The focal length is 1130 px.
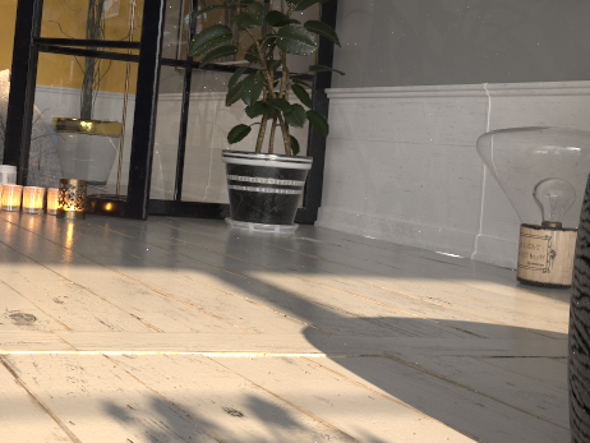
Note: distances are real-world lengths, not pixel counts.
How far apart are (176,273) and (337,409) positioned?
1.30 meters

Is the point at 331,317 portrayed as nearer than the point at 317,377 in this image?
No

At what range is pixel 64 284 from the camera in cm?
233

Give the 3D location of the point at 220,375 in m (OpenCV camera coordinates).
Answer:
(-0.10, 0.21, 1.56)

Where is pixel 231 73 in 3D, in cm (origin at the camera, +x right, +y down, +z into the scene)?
(-27, -63, 474)

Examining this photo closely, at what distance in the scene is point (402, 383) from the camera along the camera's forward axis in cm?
164

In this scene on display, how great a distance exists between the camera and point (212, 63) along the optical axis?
4703 millimetres

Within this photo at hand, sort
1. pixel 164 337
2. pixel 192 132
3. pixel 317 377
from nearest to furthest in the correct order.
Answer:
pixel 317 377 → pixel 164 337 → pixel 192 132

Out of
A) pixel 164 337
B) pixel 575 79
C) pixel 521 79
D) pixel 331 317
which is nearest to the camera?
pixel 164 337

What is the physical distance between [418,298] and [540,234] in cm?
63

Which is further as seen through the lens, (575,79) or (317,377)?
(575,79)

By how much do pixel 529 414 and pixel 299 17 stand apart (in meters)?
3.53

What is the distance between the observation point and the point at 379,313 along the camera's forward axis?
7.67ft

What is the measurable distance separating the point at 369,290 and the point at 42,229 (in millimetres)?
1287

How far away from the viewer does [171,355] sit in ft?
5.48

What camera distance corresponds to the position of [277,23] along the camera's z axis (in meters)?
4.33

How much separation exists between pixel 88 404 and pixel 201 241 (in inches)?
89.6

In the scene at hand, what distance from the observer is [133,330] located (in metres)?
1.87

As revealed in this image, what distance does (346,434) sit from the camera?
1313 mm

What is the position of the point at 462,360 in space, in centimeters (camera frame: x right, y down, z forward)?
(27, 22, 187)

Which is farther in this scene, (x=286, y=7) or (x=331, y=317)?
(x=286, y=7)

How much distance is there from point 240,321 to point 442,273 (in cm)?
132

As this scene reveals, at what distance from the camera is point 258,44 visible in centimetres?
423
